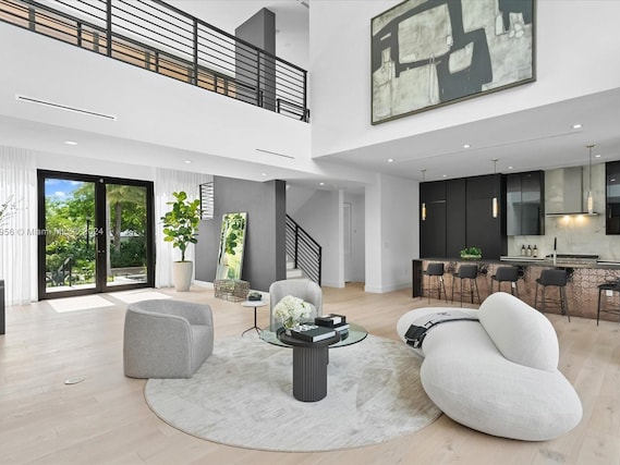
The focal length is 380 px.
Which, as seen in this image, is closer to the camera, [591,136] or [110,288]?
[591,136]

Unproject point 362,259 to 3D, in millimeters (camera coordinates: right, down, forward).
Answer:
(1549, 804, 11176)

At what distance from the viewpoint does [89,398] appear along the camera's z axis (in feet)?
11.0

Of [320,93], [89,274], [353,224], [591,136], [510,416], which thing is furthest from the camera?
[353,224]

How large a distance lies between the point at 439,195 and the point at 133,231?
8004mm

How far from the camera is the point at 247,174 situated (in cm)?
757

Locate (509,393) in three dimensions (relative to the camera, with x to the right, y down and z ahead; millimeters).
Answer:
(1365, 1103, 2580)

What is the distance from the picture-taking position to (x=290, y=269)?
9738 mm

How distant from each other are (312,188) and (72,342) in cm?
680

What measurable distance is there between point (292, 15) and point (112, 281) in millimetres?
7509

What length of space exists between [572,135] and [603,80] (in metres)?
1.92

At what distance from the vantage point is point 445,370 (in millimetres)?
2844

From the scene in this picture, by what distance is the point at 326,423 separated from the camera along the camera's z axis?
2.84 m

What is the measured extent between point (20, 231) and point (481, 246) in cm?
1005

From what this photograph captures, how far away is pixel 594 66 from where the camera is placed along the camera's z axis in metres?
4.11

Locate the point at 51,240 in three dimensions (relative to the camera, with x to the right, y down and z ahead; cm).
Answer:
(-556, 16, 820)

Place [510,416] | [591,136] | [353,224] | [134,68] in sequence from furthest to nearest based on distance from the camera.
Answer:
[353,224]
[591,136]
[134,68]
[510,416]

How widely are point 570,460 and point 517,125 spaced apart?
4316 millimetres

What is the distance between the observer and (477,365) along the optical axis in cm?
277

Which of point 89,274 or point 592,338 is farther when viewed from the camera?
point 89,274

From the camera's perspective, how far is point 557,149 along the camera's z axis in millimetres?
6698

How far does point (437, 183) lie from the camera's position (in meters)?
10.1
